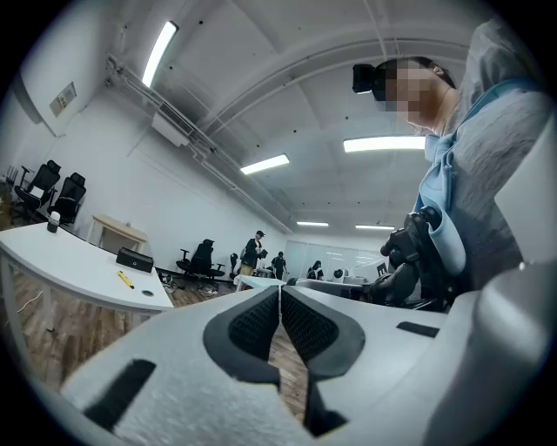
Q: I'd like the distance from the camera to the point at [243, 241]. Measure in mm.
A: Looks like 4655 mm.
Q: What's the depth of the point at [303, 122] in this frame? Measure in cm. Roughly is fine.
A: That's 221 cm.
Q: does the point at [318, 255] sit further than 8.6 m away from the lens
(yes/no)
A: No
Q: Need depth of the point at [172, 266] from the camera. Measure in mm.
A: About 2738 mm.
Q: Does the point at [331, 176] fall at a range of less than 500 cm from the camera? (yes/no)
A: Yes
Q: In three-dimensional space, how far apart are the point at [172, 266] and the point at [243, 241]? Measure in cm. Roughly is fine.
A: Approximately 242 cm.
